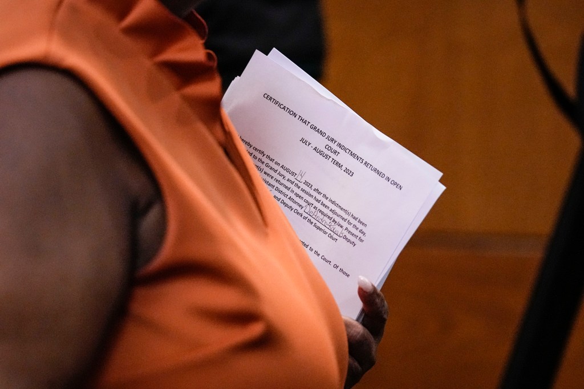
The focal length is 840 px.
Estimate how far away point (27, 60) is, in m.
0.589
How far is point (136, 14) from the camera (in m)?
0.631
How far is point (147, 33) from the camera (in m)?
0.640
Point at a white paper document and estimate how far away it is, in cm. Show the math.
Pixel: (330, 174)
Endpoints: (250, 60), (393, 261)
Span in pixels = √((393 - 250)² + (261 - 60)²) = 247 px
Actual span ≈ 23.3 cm
Distance from the camera = focal length × actual span / span in pixels = 840 × 23.3 / 247 = 79.2 cm
